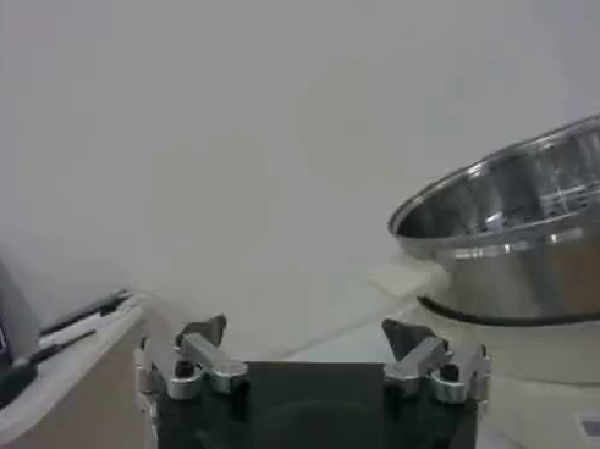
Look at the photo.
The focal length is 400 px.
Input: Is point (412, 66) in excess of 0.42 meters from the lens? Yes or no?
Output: Yes
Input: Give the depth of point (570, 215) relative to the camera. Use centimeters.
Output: About 25.0 centimeters
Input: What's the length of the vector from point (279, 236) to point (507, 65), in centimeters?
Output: About 45.8 centimeters
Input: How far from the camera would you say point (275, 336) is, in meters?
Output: About 0.765 meters
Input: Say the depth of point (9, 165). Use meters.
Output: About 0.728 meters
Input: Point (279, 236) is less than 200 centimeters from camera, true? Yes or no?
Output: Yes
